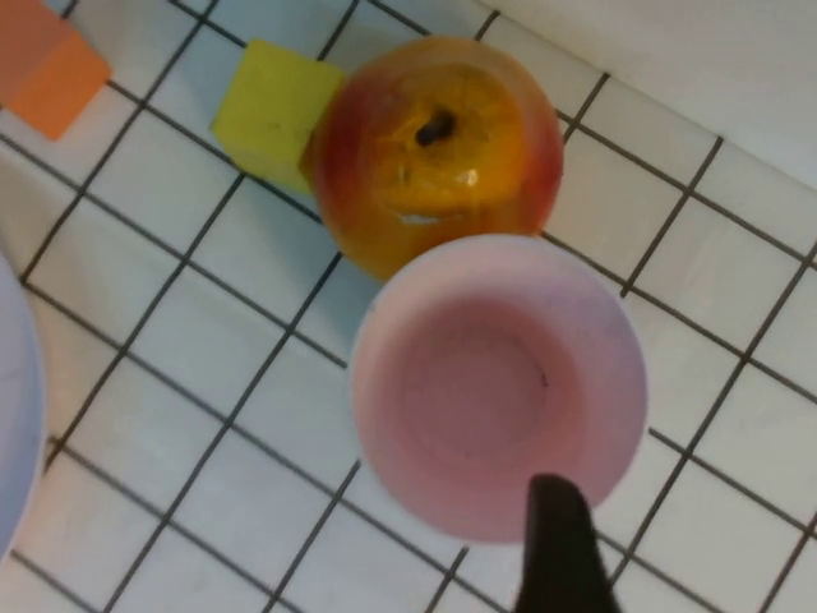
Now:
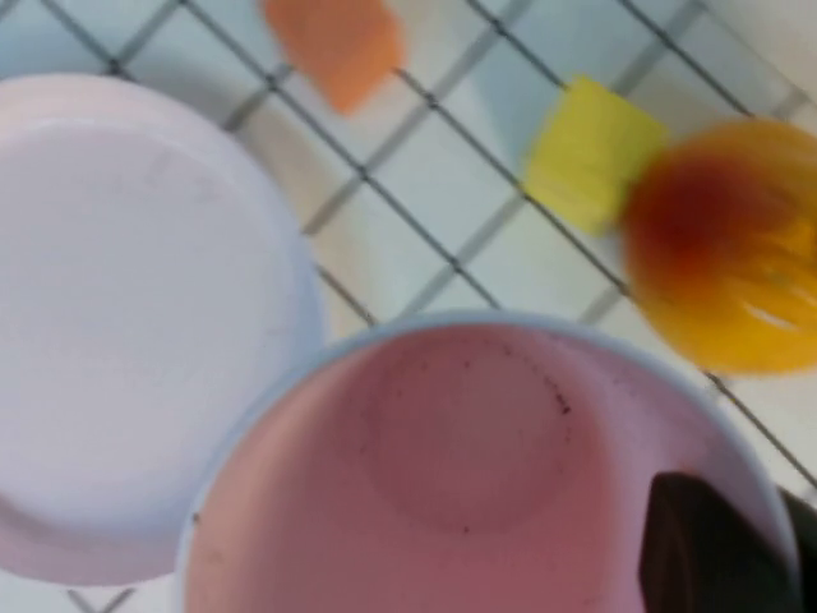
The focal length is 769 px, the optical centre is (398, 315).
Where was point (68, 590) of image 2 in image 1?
out of view
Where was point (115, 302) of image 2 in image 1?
out of view
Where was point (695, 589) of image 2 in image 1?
on the gripper
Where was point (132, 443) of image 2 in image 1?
out of view
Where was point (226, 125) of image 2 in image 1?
out of view
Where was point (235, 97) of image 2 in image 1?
out of view
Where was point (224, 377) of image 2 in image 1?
out of view
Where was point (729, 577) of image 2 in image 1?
on the gripper
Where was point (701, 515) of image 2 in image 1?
on the gripper
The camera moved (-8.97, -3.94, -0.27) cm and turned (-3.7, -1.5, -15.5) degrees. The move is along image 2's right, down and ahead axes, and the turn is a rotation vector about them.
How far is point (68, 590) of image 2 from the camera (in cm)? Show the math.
In image 1: out of view, so can't triangulate
Depth by eye ≈ 31.4 cm
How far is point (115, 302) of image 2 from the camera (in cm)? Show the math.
In image 1: out of view, so can't triangulate
Depth by eye ≈ 31.7 cm
